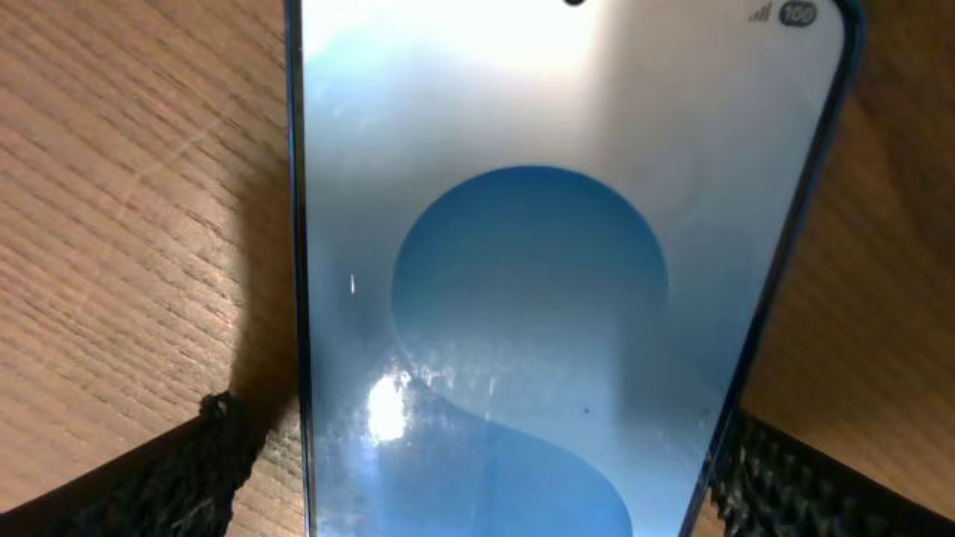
Prompt: Compared with the jaws, is the phone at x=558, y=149 on the left or the right? Reply in plain English.
Response: Going by the photo, right.

